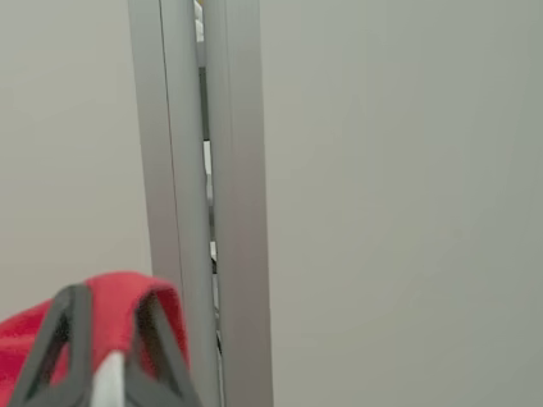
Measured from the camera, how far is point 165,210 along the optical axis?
383 mm

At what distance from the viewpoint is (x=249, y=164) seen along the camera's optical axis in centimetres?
37.3

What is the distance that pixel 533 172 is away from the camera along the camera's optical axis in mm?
365

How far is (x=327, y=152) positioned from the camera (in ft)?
1.211

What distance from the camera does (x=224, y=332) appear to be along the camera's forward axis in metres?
0.397

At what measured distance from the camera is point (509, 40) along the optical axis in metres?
0.352

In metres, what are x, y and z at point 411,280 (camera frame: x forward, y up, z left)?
(0.382, -0.042, -0.074)

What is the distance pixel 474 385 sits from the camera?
0.392m

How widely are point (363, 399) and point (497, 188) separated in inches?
5.53

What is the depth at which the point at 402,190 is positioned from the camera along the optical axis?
37.1 cm

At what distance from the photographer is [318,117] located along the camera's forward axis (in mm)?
365

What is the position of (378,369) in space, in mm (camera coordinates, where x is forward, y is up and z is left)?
(394, -95, -58)

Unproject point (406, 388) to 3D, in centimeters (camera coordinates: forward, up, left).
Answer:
(39.5, -10.5, -7.4)

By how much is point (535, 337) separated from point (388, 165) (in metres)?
0.119

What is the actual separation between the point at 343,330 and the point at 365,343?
0.014m

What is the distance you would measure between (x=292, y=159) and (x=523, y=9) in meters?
0.131

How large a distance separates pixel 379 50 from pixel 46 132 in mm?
193
